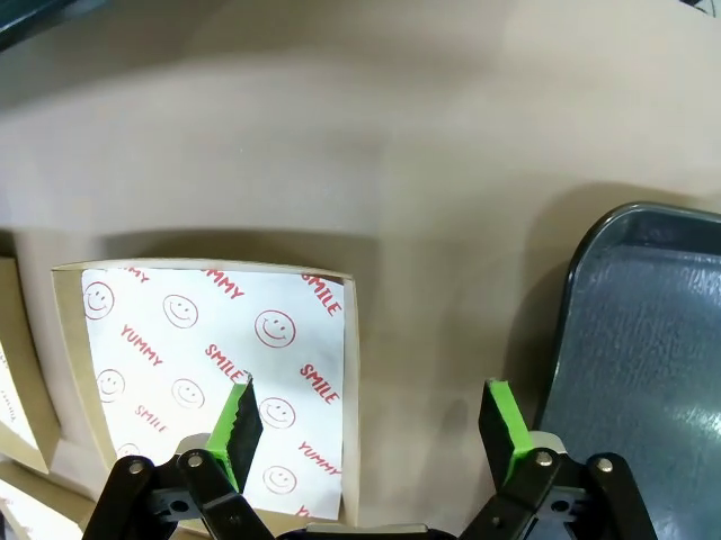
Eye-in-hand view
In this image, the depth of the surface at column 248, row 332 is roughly 0.17 m.
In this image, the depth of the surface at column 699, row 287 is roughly 0.14 m.
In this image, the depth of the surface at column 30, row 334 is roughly 0.19 m.
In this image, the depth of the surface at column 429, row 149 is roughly 0.14 m.
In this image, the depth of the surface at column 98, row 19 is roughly 0.13 m.
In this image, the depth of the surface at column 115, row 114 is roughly 0.15 m.
